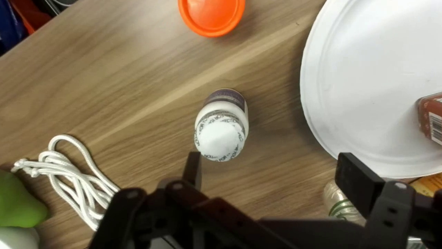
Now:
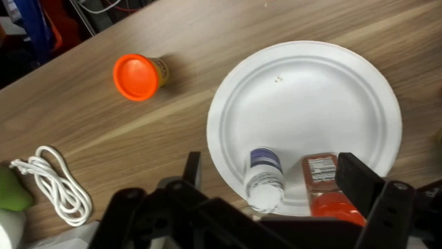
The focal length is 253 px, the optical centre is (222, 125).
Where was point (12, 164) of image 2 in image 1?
[16, 166]
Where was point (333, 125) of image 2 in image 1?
out of view
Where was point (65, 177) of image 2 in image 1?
[91, 174]
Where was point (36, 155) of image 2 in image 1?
[50, 149]
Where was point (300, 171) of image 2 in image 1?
[414, 119]
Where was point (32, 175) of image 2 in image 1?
[46, 176]
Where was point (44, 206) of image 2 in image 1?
[63, 217]
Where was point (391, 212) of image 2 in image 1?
on the gripper
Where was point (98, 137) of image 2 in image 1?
[136, 113]
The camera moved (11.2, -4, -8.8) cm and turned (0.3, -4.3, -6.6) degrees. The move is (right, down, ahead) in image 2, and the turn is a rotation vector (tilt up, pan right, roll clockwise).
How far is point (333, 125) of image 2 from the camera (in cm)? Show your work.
Match in image 1: out of view, so can't triangulate
Estimated depth ≈ 30.5 cm
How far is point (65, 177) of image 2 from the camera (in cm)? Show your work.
Match in image 1: (91, 174)
Lens distortion: small
Without the rotation = (91, 174) rotated by (-0.3, 4.3, 6.6) degrees = (109, 160)
Parallax in x = 109 - 65 = 44 px
Pixels from centre = 109 - 222 = -113 px
Depth = (focal length · move right - pixels from centre · move ahead) / parallax = (253 · 11.2 - (-113) · (-8.8)) / 44 = (2833.6 - 994.4) / 44 = 1839.2 / 44 = 41.8 cm
